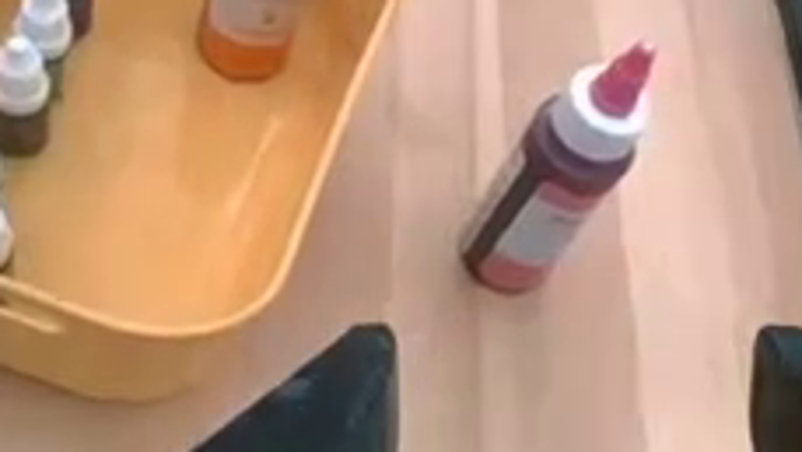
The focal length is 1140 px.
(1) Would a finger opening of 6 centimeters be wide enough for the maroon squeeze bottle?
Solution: yes
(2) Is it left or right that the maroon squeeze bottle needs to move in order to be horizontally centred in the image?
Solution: left
